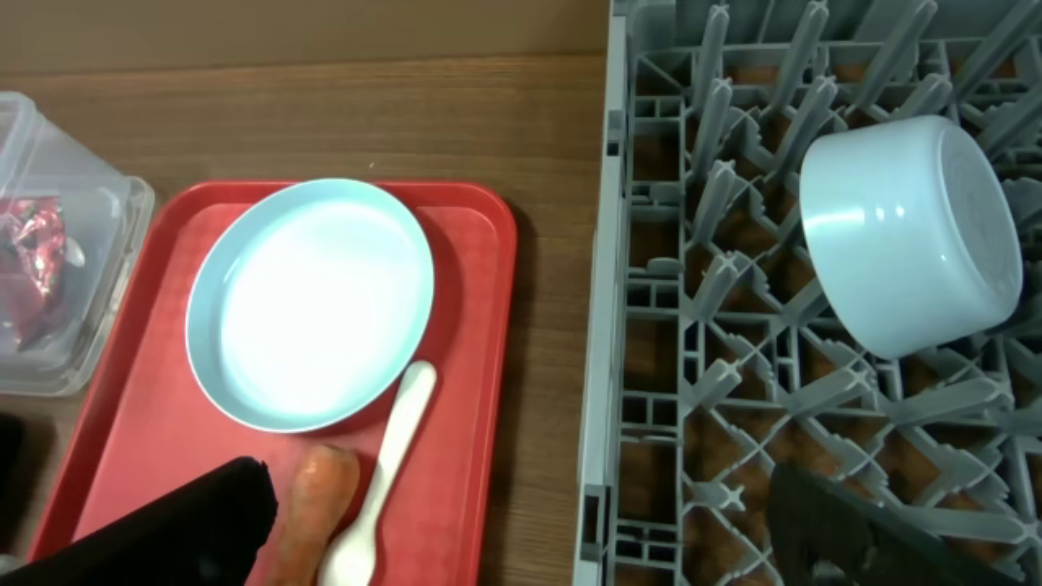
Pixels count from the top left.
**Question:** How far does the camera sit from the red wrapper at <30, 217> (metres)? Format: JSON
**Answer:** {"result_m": 0.369}

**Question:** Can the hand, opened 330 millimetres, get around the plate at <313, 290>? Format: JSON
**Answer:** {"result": true}

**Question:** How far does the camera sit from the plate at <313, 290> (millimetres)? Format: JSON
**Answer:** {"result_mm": 382}

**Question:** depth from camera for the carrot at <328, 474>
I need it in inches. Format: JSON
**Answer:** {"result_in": 11.9}

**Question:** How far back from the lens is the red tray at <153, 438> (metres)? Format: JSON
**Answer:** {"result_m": 0.369}

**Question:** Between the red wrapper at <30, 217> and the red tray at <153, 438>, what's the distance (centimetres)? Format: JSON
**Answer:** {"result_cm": 17.9}

